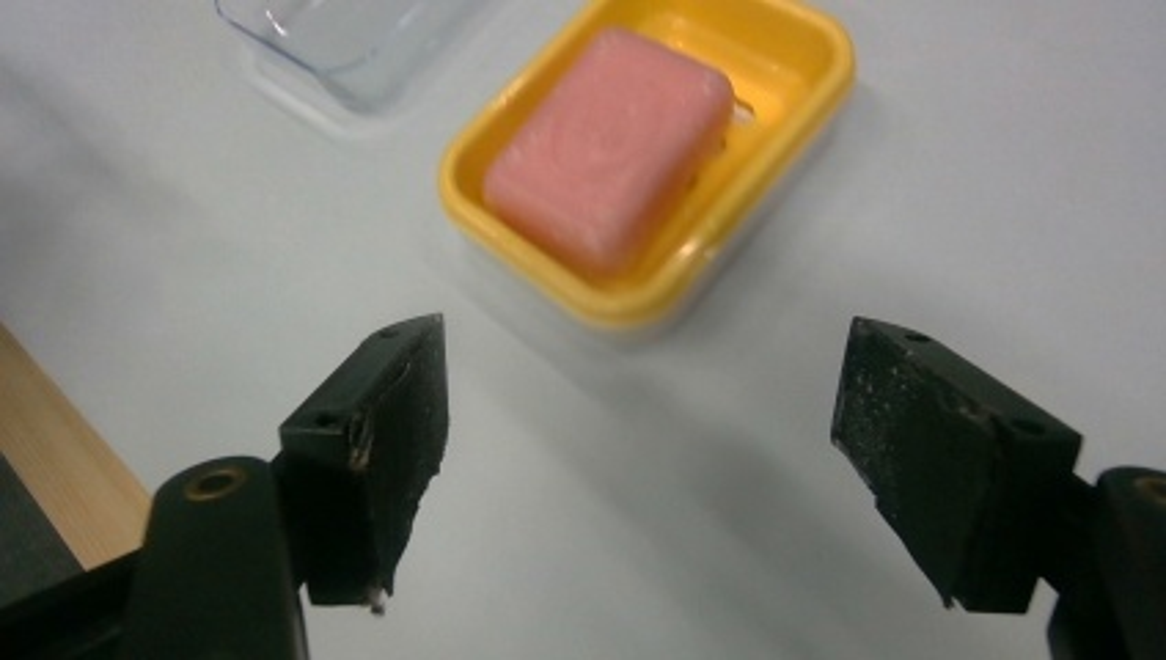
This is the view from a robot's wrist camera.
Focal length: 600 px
Check the length of the pink soap bar. Use cm.

7.7 cm

I'm wondering whether the pink soap bar is less wide than 10 cm. (Y/N)

Y

